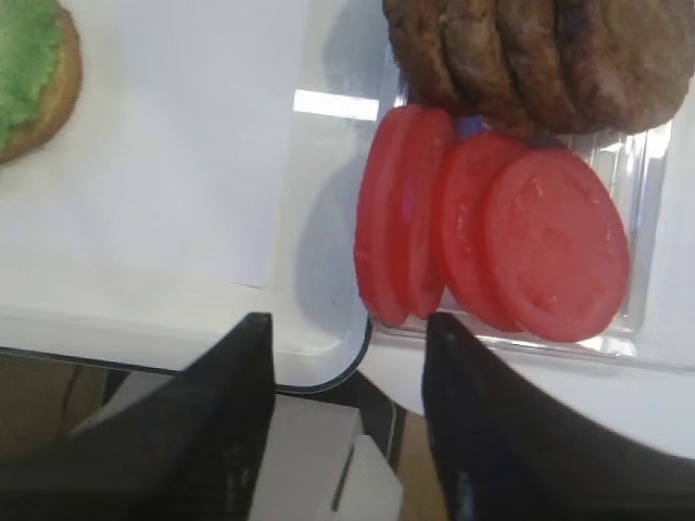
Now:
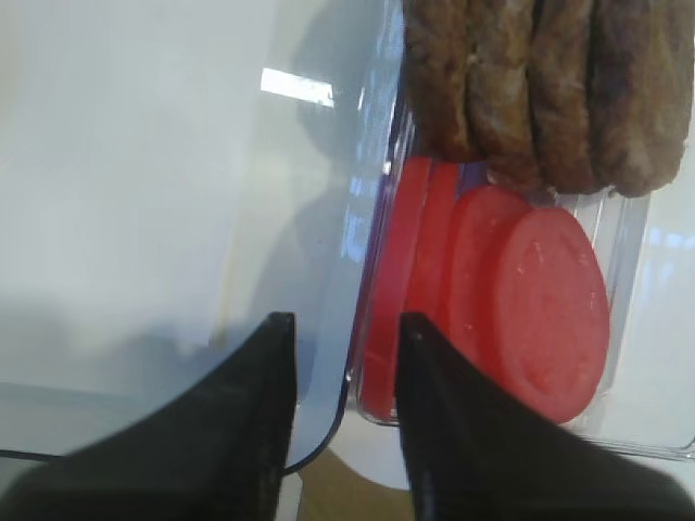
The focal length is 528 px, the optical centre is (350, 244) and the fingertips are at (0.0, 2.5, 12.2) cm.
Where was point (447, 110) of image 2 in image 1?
[426, 63]
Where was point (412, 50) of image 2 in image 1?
[389, 18]
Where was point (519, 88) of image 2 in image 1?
[486, 38]
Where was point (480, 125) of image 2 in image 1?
[460, 74]
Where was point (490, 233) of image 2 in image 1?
[487, 173]
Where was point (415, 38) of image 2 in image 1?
[389, 7]
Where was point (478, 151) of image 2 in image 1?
[467, 100]
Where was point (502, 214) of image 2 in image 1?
[498, 156]
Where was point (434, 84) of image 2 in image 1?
[411, 42]
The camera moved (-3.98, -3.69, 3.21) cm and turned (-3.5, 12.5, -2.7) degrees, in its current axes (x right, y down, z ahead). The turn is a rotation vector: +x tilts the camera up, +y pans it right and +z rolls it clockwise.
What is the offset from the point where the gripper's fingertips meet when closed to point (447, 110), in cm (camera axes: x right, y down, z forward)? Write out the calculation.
Same point in image 1: (426, 63)
Lens distortion: small
Corrected for the turn = (426, 63) rotated by (3.5, -12.5, 2.7) degrees = (320, 29)
Parallax in x = 320 − 447 = -127 px
Pixels from centre = 320 − 350 = -30 px
Depth = (focal length × move right − pixels from centre × move ahead) ÷ parallax = (528 × (-3.98) − (-30) × 3.21) ÷ (-127) = (-2101.44 − (-96.3)) ÷ (-127) = -2005.14 ÷ (-127) = 15.8 cm
Right of the camera = (x − centre x) × depth ÷ focal length = (447 − 350) × 15.8 ÷ 528 = 2.9 cm
Down from the camera = (y − centre y) × depth ÷ focal length = (110 − 244) × 15.8 ÷ 528 = -4.0 cm
Offset = (right, down, depth) − fingertips = (2.9, -4.0, 15.8) − (0.0, 2.5, 12.2) = (2.9, -6.5, 3.6) cm
Between the fingers? no
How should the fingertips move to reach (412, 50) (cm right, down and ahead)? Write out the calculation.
Same point in image 1: (389, 18)
Lens distortion: small
Corrected for the turn = (389, 18) rotated by (3.5, -12.5, 2.7) degrees = (285, -23)
Parallax in x = 285 − 412 = -127 px
Pixels from centre = 285 − 350 = -65 px
Depth = (focal length × move right − pixels from centre × move ahead) ÷ parallax = (528 × (-3.98) − (-65) × 3.21) ÷ (-127) = (-2101.44 − (-208.65)) ÷ (-127) = -1892.79 ÷ (-127) = 14.9 cm
Right of the camera = (x − centre x) × depth ÷ focal length = (412 − 350) × 14.9 ÷ 528 = 1.7 cm
Down from the camera = (y − centre y) × depth ÷ focal length = (50 − 244) × 14.9 ÷ 528 = -5.5 cm
Offset = (right, down, depth) − fingertips = (1.7, -5.5, 14.9) − (0.0, 2.5, 12.2) = (1.7, -8.0, 2.7) cm
Between the fingers? no
